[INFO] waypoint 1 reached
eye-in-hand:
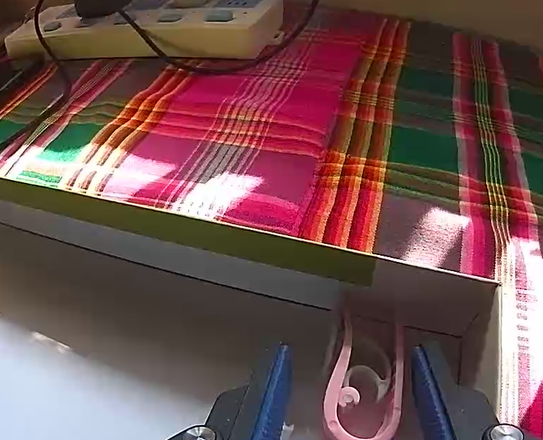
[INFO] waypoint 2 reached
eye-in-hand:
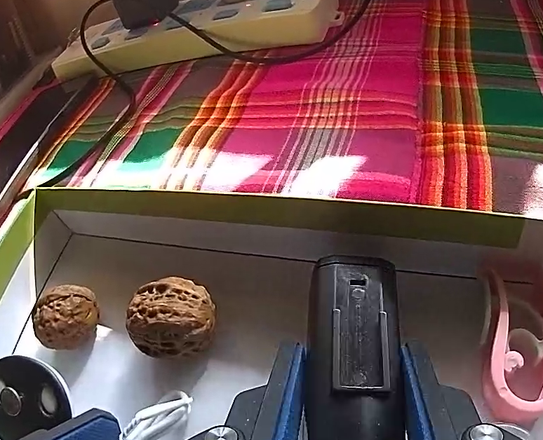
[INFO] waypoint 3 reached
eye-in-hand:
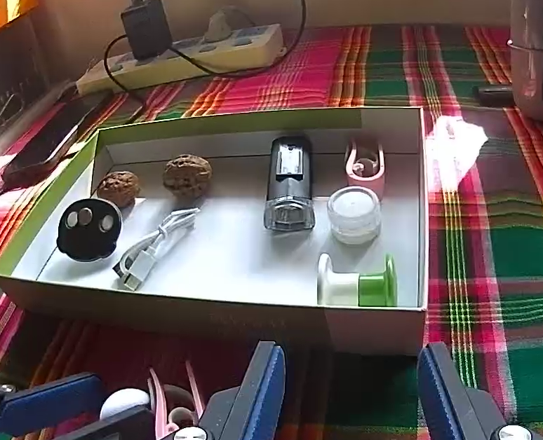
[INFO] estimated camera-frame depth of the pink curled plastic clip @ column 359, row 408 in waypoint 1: 11.1 cm
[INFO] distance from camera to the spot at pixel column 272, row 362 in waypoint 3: 10.8 cm
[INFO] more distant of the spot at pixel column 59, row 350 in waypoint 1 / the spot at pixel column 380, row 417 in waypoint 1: The spot at pixel column 59, row 350 in waypoint 1
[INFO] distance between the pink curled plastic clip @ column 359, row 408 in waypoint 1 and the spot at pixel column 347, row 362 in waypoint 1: 1.4 cm
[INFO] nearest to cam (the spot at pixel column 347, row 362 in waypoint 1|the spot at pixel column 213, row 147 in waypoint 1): The spot at pixel column 347, row 362 in waypoint 1
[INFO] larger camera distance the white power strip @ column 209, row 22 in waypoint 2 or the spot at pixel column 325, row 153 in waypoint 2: The white power strip @ column 209, row 22 in waypoint 2
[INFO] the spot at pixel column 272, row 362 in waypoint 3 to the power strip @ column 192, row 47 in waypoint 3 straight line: 43.6 cm
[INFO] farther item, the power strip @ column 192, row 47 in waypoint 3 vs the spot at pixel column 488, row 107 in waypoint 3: The power strip @ column 192, row 47 in waypoint 3
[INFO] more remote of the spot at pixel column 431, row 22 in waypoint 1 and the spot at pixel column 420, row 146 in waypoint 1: The spot at pixel column 431, row 22 in waypoint 1
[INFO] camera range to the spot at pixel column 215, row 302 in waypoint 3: 16.7 cm
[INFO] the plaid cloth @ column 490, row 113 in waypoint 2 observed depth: 19.1 cm
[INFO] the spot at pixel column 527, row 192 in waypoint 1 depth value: 18.8 cm
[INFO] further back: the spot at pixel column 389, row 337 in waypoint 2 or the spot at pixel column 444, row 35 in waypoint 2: The spot at pixel column 444, row 35 in waypoint 2
